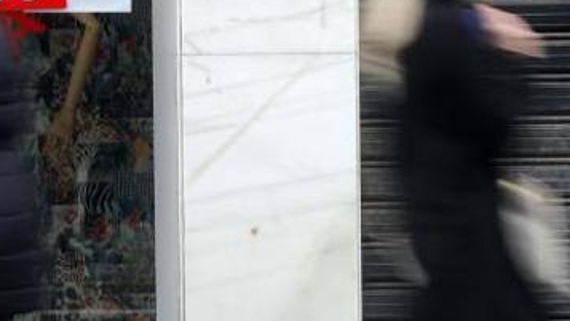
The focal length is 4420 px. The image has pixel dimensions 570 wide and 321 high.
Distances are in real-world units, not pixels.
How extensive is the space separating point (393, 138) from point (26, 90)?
2.90 m

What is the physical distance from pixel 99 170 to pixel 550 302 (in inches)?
167

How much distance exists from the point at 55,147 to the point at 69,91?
0.20m

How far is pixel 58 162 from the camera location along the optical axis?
15.1 m

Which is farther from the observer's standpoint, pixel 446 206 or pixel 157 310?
pixel 157 310

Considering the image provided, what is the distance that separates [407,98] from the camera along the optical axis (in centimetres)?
1081

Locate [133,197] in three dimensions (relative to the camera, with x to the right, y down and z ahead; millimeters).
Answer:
(-516, 125, 15032)

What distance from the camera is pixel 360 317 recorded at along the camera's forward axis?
14459mm

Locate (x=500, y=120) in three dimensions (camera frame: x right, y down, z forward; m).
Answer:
(0.52, -0.10, 10.71)

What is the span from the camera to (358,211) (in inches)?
567

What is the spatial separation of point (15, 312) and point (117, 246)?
10.5 ft

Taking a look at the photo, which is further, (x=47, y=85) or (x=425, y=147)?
(x=47, y=85)

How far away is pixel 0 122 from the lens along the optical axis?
11734 millimetres

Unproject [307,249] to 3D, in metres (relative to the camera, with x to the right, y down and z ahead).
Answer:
(0.07, 0.29, 14.36)

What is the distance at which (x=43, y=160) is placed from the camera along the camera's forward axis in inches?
593

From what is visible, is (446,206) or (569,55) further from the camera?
(569,55)

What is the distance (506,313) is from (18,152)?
5.89ft

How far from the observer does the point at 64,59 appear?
49.3ft

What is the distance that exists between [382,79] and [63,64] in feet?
12.3

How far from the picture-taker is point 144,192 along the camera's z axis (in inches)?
591

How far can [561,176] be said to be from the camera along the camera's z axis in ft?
48.4
